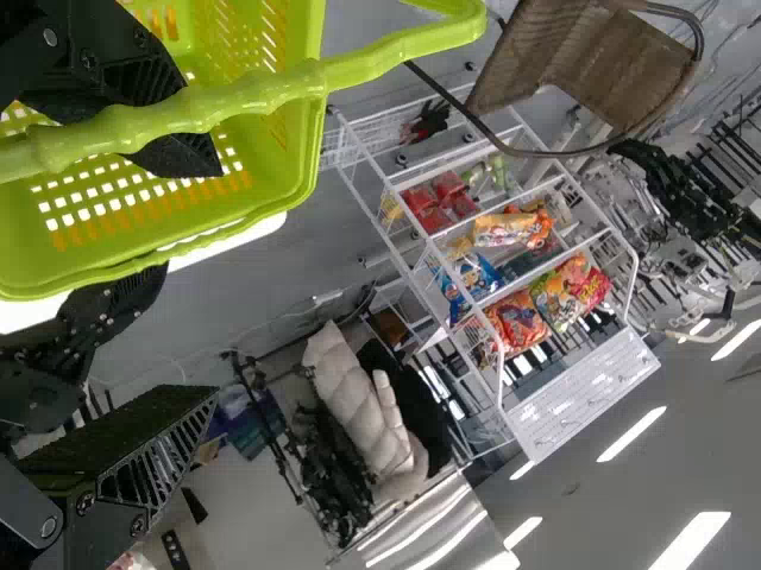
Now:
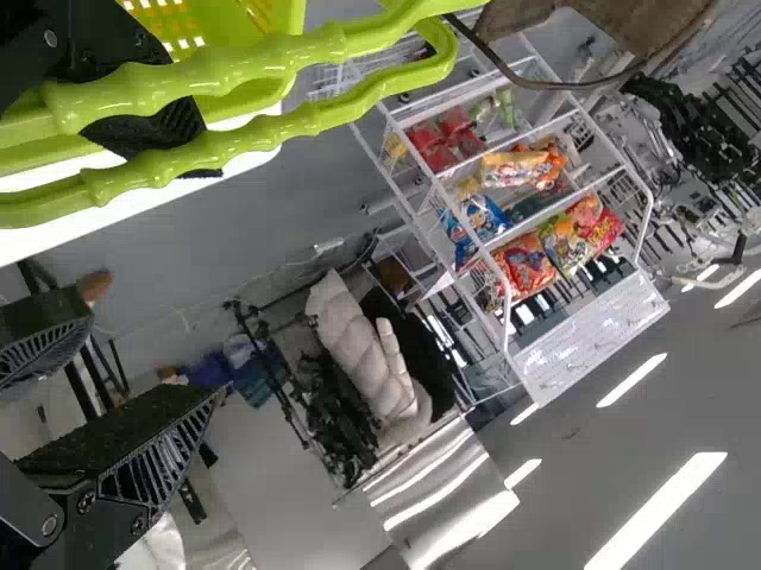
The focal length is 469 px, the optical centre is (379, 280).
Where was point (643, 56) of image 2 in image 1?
[622, 129]
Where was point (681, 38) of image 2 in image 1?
[656, 114]
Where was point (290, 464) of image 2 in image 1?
[283, 521]
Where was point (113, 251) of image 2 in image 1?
hidden
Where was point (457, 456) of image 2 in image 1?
[454, 514]
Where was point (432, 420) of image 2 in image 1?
[428, 476]
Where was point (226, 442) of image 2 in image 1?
[217, 496]
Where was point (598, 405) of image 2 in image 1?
[598, 460]
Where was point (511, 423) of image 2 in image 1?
[511, 478]
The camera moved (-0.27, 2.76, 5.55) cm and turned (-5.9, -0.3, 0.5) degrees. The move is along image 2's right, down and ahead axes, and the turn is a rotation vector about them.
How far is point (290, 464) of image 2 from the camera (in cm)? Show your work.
Same point in image 1: (283, 521)
Lens distortion: small
Corrected for the turn = (283, 521) rotated by (5.9, 0.3, -0.5) degrees = (292, 463)
Parallax in x = 292 - 290 = 2 px, too small to triangulate
Estimated depth ≈ 409.1 cm
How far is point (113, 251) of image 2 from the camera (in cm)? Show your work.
Same point in image 1: hidden, so can't triangulate
Estimated depth ≈ 209.0 cm
